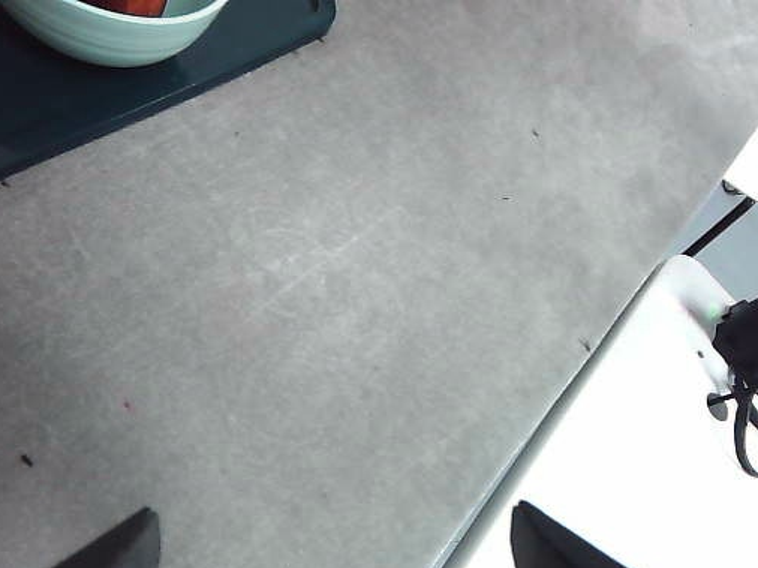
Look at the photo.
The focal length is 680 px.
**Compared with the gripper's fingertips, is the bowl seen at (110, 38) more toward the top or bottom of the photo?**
The bowl seen at (110, 38) is closer to the top edge than the gripper's fingertips.

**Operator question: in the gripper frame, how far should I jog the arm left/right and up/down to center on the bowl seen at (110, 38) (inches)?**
The alignment correction needed for the bowl seen at (110, 38) in the gripper's own frame is 3.8 inches left and 3.8 inches up.

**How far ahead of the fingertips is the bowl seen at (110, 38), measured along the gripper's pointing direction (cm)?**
About 21.5 centimeters, forward only.

